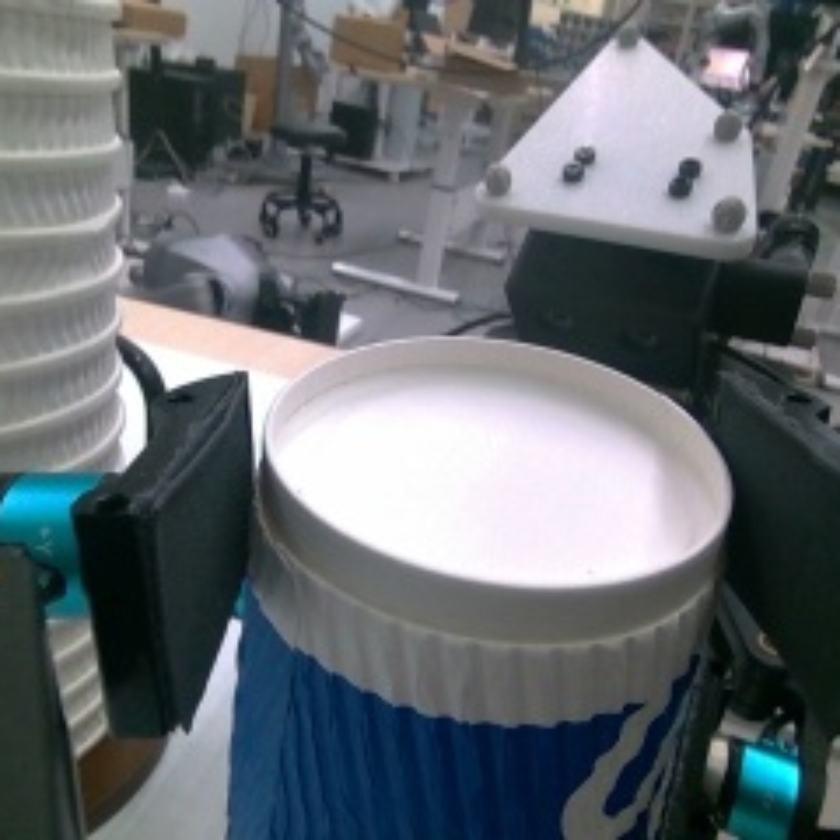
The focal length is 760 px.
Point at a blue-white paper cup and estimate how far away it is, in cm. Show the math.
Location: (498, 491)
Endpoints: (255, 576), (704, 626)
Apparent span = sqrt((704 - 255)^2 + (626 - 576)^2) = 452 px
Real span: about 5.2 cm
Depth = focal length * real span / apparent span = 760 * 5.2 / 452 = 8.7 cm
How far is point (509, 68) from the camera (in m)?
2.51
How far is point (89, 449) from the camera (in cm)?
19.2
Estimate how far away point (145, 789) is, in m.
0.24
